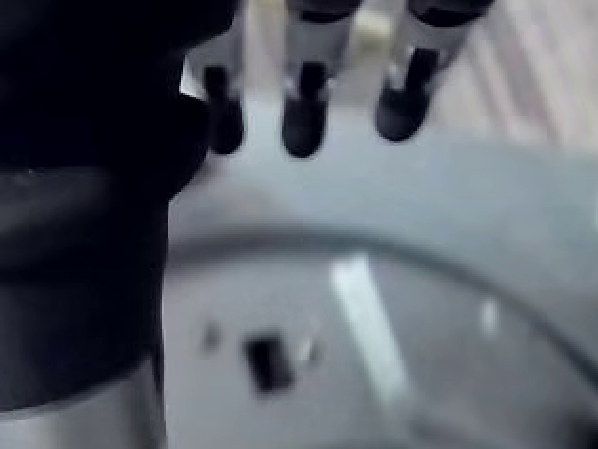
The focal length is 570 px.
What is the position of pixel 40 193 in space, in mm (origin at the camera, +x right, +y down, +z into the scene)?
(-25, -3, 56)

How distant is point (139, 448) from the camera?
0.251ft

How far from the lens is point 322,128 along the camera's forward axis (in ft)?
0.602

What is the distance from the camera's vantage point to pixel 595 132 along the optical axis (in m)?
0.499

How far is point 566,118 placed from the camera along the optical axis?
1.694ft

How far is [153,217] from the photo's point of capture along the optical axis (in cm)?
6.3

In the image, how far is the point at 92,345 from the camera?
0.066 meters

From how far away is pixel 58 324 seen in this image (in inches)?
2.46

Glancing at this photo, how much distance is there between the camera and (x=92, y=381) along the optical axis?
2.69 inches

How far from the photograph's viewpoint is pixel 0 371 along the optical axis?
6.3cm

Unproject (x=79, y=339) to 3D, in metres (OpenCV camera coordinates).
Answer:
(-0.025, 0.013, 0.065)
